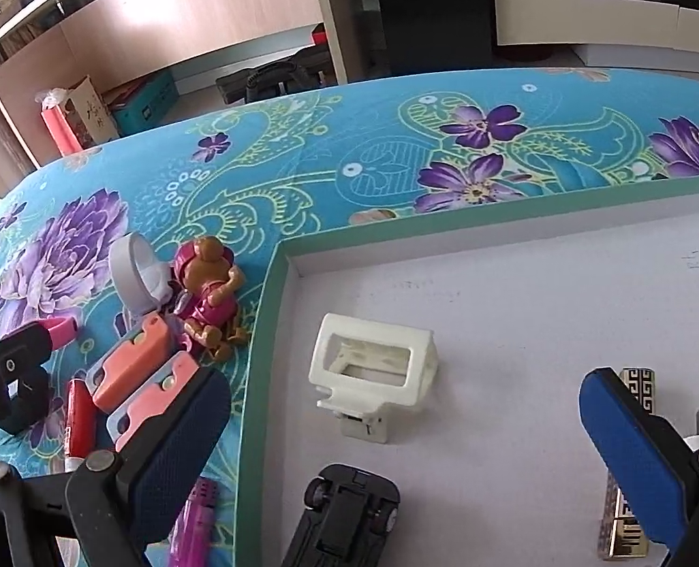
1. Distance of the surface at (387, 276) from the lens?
approx. 237 mm
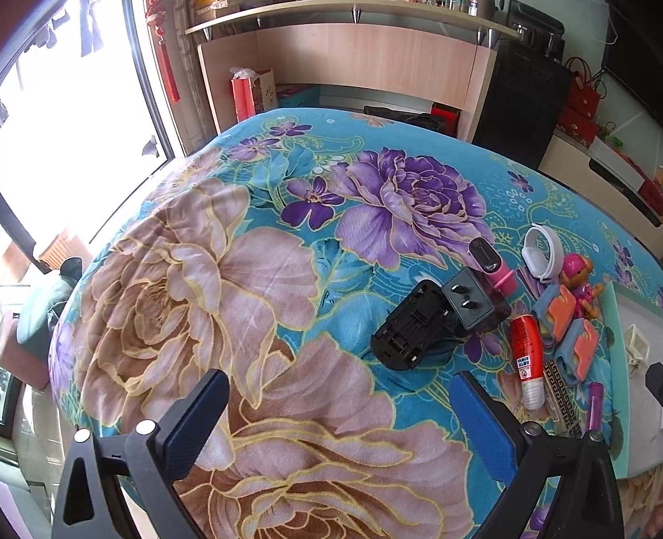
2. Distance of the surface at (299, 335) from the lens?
approx. 186 mm
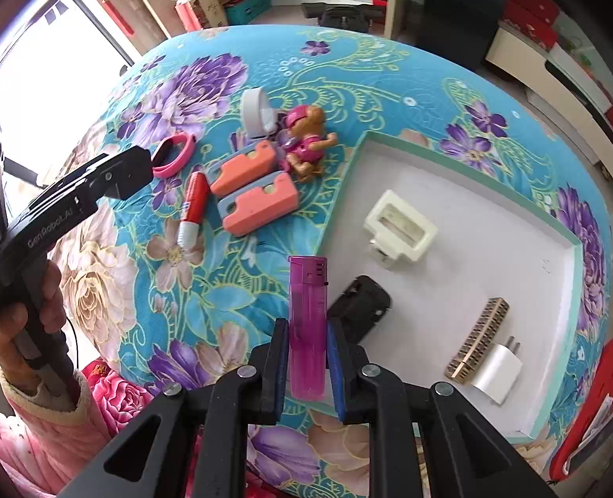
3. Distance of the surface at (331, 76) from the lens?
approx. 245 mm
